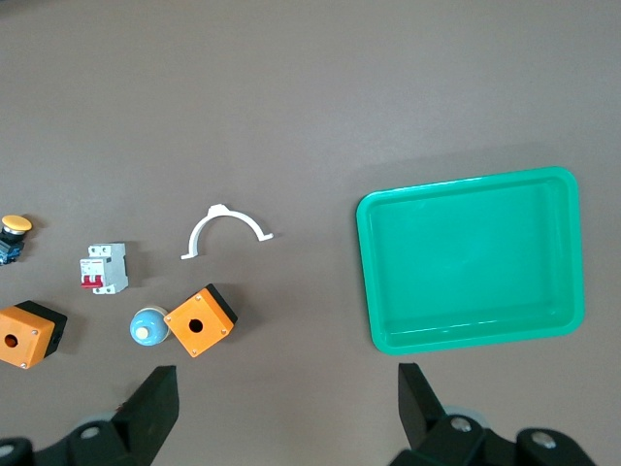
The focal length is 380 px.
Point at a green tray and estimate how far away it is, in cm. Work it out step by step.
Location: (473, 259)
Edge pixels: (363, 275), (580, 247)
Apparent size = sqrt((580 - 363)**2 + (275 - 247)**2) = 219 px
Actual size ~ 33.2 cm
Depth = focal length * actual size / apparent size = 380 * 33.2 / 219 = 57.6 cm
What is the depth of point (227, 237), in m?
0.61
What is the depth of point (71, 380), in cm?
66.4
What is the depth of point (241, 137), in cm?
59.1
